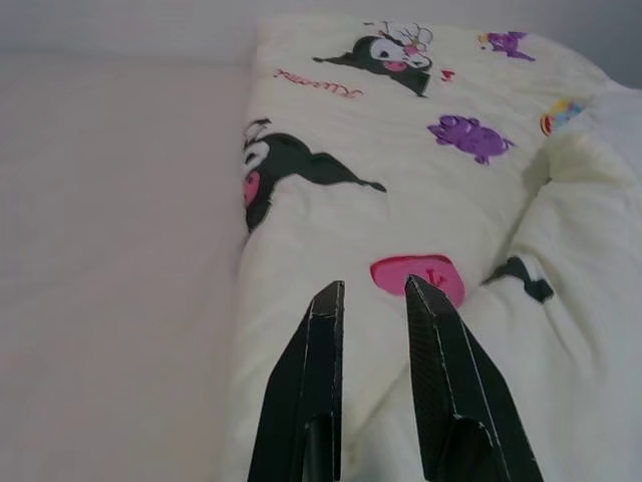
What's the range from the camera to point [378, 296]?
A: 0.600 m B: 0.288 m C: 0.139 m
B: 0.288 m

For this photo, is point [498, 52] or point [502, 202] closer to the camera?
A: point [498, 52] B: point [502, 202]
B: point [502, 202]

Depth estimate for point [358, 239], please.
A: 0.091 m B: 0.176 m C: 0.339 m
C: 0.339 m

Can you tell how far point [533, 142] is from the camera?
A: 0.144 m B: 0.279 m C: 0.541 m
C: 0.541 m

